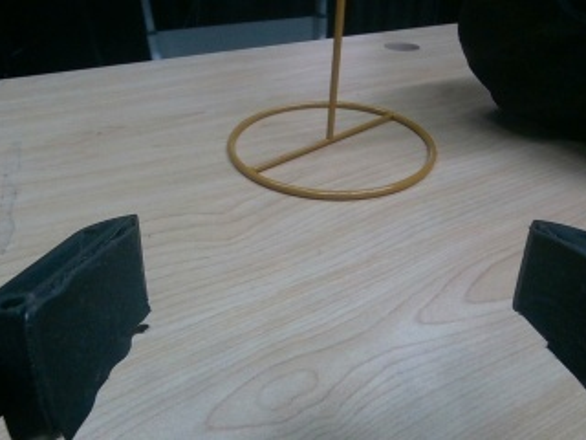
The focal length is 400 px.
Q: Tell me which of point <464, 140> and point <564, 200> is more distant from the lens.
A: point <464, 140>
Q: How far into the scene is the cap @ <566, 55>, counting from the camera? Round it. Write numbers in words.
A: eleven inches
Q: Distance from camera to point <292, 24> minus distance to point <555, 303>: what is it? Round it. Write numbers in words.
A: sixty-eight inches
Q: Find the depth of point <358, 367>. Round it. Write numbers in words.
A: six inches
